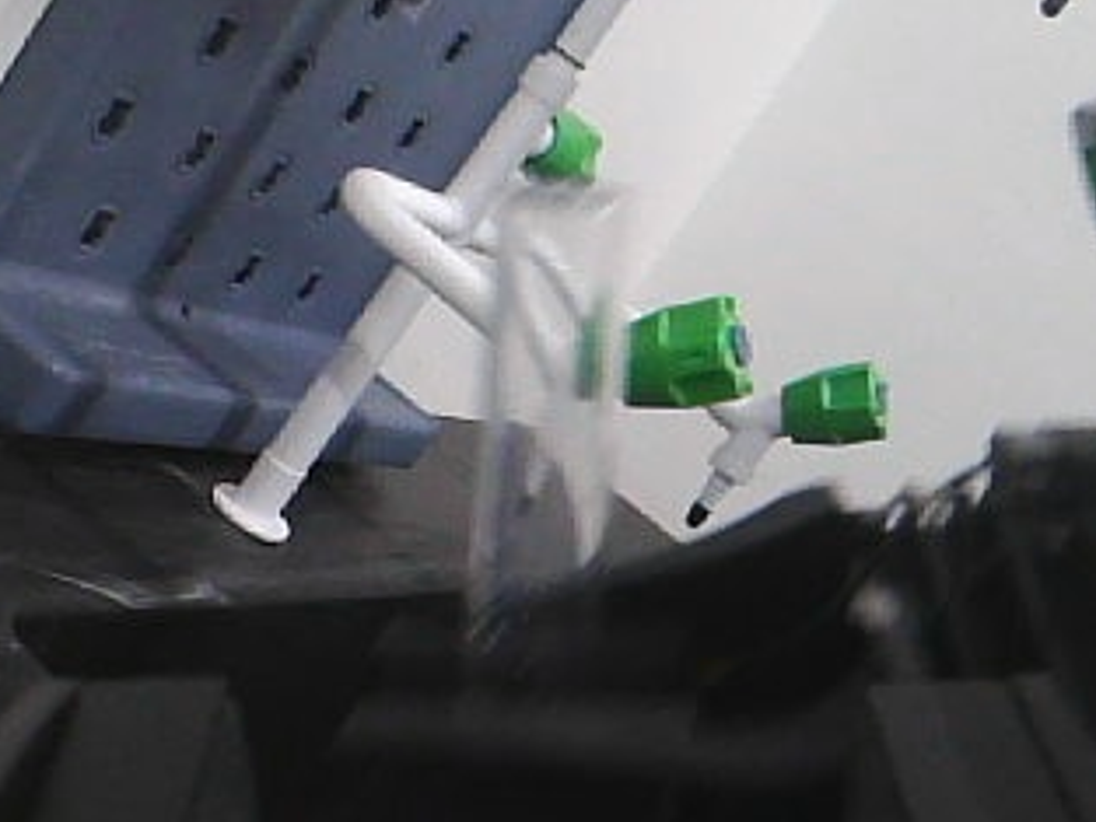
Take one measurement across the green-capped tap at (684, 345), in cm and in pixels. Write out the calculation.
Physical size ≈ 4.0 cm
Endpoints: (681, 305), (689, 406)
Size in pixels = √((689 - 681)² + (406 - 305)²) = 101 px
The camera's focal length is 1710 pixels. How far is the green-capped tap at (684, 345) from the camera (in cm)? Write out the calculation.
Distance = focal length × physical size / size in pixels = 1710 × 4.0 / 101 = 67.7 cm
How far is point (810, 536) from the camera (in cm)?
30.4
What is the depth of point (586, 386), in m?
0.19
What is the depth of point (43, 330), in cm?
77.8
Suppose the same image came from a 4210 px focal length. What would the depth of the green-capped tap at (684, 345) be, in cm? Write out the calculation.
Distance = focal length × physical size / size in pixels = 4210 × 4.0 / 101 = 166.7 cm
